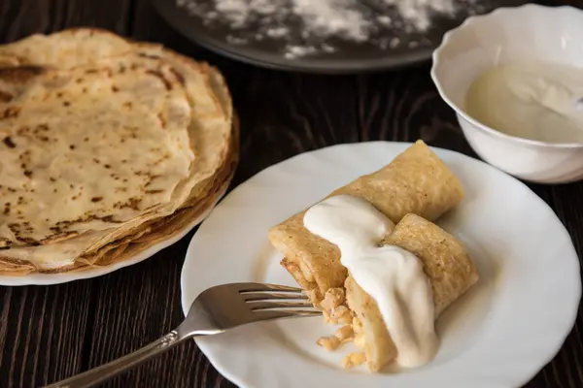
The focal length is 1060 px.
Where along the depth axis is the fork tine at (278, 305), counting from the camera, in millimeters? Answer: About 553 millimeters.
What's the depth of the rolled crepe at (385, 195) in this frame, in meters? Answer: It's roughly 0.605 meters from the lens.
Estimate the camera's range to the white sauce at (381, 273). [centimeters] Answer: The camera is 54.1 centimeters from the white sauce at (381, 273).
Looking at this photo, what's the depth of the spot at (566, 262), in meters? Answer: That's 0.567 meters.
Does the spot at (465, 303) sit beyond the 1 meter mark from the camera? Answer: No
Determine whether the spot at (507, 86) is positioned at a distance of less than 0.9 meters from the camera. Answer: Yes
